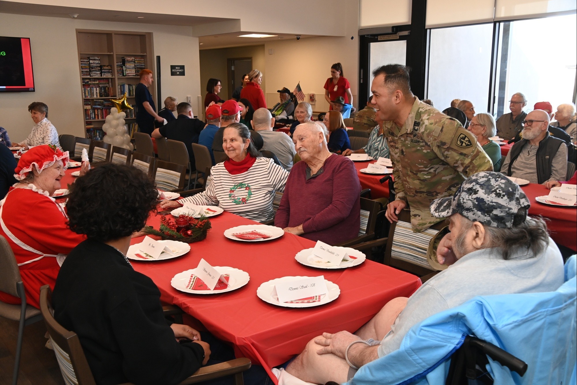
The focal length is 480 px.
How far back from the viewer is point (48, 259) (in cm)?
254

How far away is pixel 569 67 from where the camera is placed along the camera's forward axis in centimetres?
127

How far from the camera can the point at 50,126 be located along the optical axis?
676 cm

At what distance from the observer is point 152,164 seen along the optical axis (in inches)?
180

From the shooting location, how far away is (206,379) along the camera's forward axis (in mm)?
1580

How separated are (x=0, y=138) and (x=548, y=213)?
657cm

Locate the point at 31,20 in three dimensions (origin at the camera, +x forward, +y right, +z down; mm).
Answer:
(8820, -4686, -3126)

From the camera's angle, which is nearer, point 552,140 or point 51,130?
point 552,140

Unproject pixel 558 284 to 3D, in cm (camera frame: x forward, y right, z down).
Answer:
(141, 79, 27)

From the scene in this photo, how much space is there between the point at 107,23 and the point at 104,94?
1.43m

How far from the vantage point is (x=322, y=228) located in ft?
9.84

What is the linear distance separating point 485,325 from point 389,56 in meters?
10.4

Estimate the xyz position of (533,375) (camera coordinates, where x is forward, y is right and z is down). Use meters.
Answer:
(1.33, 0.68, 0.50)

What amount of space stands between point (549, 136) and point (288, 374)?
3.77 m

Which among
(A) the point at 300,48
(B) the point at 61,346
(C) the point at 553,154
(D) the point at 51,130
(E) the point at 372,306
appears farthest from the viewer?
(A) the point at 300,48

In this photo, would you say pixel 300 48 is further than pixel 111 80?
Yes

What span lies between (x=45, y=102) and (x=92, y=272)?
8962 mm

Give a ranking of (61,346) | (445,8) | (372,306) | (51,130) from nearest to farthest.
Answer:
(61,346), (372,306), (51,130), (445,8)

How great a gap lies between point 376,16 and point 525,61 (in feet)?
11.9

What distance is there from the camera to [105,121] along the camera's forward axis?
10.1 m

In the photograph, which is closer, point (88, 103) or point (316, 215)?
point (316, 215)

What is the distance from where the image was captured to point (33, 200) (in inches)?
97.0

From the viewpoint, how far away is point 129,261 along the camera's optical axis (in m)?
2.34
